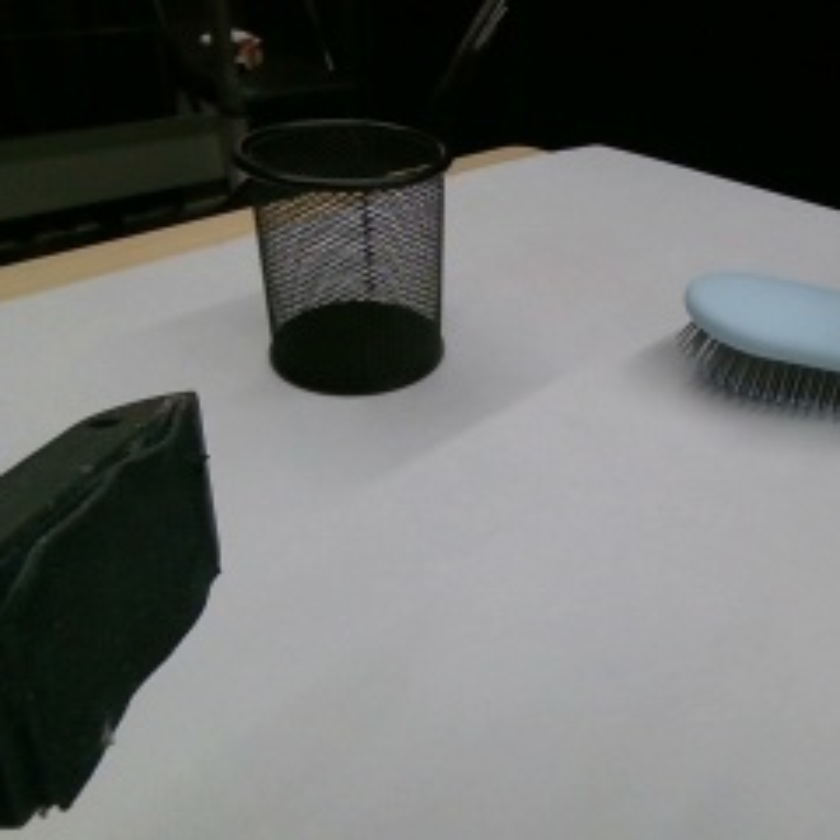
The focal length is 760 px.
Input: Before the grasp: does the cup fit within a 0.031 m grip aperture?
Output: no
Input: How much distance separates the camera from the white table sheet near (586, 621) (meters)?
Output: 0.243
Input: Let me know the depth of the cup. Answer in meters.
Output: 0.285
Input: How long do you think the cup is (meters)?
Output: 0.126
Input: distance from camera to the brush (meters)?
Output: 0.329
